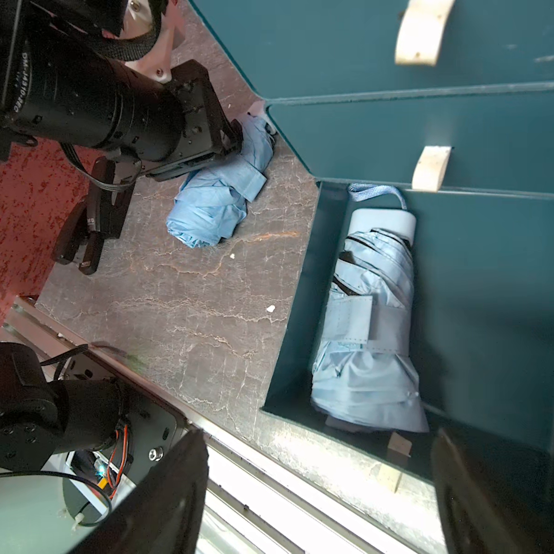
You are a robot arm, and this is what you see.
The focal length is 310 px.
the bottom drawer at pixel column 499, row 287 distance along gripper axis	14.4 centimeters
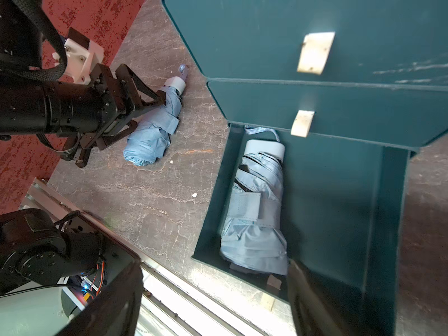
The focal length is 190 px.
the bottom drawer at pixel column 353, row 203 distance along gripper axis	12.6 centimeters
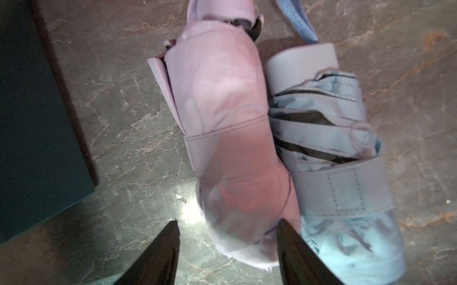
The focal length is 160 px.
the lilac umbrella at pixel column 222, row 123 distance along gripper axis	2.4 centimeters
